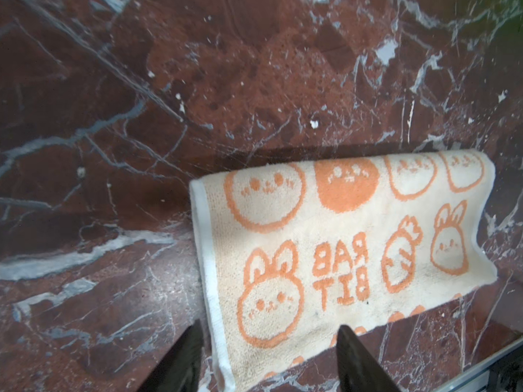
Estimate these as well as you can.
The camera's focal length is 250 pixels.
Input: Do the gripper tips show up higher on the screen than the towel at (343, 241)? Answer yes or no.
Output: No.
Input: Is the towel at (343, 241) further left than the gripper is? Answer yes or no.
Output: No.
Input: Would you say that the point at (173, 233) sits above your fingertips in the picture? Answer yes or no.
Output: Yes.
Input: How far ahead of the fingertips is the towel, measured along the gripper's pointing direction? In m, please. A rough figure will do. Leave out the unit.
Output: 0.08
